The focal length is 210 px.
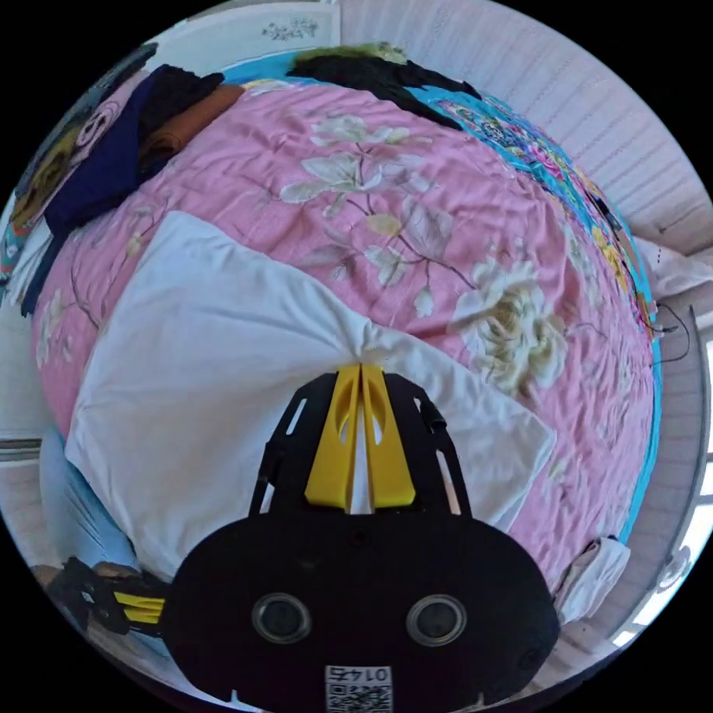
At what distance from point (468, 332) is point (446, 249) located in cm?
7.9

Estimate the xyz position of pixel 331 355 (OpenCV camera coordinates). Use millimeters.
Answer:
(-17, -1, 141)

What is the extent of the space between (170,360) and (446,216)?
273mm

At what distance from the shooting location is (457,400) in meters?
0.14

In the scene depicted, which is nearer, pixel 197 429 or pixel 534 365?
pixel 197 429

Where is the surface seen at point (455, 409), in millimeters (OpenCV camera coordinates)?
(72, 38, 143)

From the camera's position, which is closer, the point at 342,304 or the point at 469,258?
the point at 342,304

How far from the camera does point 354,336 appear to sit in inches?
5.68

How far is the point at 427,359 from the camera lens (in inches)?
5.76

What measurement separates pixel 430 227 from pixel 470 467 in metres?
0.21

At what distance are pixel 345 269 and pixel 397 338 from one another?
0.212 feet

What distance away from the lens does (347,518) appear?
0.05 meters

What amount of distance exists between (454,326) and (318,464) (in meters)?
0.15

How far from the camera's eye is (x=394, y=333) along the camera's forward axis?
5.87 inches

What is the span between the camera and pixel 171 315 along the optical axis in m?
0.13

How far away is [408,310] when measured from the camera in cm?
16.1

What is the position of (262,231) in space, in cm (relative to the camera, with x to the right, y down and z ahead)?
(-7.8, -10.4, 15.4)

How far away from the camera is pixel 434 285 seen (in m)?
0.17

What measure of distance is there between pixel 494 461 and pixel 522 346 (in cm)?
10.9

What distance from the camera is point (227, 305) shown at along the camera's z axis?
0.449 feet

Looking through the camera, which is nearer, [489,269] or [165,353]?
[165,353]
